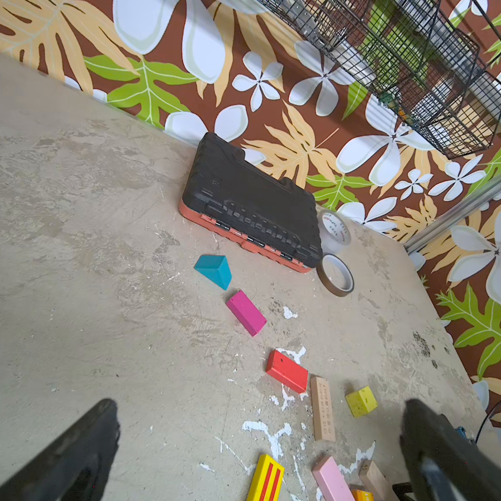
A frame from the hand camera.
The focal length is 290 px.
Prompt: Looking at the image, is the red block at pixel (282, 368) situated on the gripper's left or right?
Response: To center on the red block at pixel (282, 368), the arm must translate right.

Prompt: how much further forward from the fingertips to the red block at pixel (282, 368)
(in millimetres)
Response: The red block at pixel (282, 368) lies ahead of the gripper tips, along the gripper axis, by 227mm.

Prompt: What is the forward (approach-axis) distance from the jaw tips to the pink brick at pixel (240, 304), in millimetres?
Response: Only counting the approach direction, the pink brick at pixel (240, 304) is forward of the fingertip plane by 281mm.

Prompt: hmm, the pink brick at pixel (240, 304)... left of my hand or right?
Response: To bring the tool in line with the pink brick at pixel (240, 304), nudge it left.

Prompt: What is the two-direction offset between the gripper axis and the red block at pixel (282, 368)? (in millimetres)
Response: The in-plane displacement from the gripper axis to the red block at pixel (282, 368) amounts to 35mm to the right and 222mm down.

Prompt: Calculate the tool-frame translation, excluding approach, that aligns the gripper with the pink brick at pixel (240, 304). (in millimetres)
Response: To line the gripper up with the pink brick at pixel (240, 304) in its own frame, it should move 24mm to the left and 160mm down.

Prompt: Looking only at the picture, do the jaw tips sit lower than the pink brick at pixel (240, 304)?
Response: Yes.

